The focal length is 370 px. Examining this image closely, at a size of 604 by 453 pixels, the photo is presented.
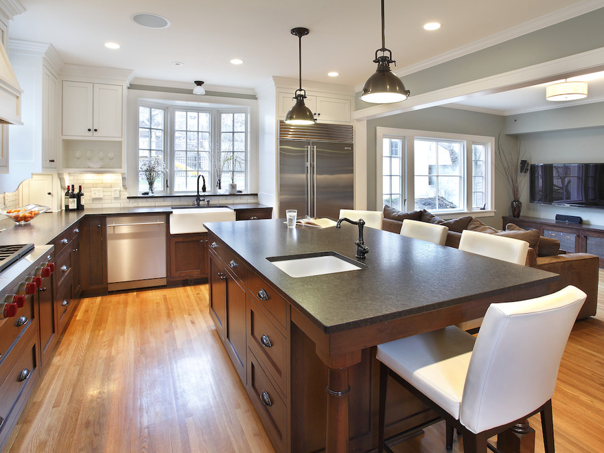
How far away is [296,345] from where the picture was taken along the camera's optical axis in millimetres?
1475

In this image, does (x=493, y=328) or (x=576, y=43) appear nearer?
(x=493, y=328)

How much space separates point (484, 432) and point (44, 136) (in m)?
4.19

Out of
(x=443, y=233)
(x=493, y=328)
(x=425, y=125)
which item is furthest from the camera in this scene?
(x=425, y=125)

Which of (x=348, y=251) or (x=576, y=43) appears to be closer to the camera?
(x=348, y=251)

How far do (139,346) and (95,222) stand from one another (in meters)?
1.83

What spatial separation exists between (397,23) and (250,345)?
9.17ft

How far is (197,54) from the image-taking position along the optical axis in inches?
152

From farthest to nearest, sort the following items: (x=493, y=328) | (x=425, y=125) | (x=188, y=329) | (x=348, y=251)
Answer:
(x=425, y=125)
(x=188, y=329)
(x=348, y=251)
(x=493, y=328)

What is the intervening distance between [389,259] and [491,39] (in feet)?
8.70

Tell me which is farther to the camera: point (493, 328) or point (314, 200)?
point (314, 200)

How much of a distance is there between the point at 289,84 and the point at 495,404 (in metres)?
4.44

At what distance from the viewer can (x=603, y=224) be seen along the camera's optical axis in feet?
20.5

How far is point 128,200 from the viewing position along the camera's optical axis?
192 inches

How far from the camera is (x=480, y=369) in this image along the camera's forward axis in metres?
1.13

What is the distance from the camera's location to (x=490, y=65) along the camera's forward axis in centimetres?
345

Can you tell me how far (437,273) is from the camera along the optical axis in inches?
66.5

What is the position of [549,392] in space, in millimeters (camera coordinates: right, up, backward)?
(877, -588, -1323)

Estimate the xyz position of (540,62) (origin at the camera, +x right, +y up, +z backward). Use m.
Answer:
(1.95, 1.34, -3.05)

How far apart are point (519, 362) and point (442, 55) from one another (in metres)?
3.54

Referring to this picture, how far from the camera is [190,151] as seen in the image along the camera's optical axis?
5.30m

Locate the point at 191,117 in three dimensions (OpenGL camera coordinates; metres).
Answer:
(-1.58, 1.56, -5.28)

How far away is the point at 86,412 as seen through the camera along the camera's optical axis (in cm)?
208
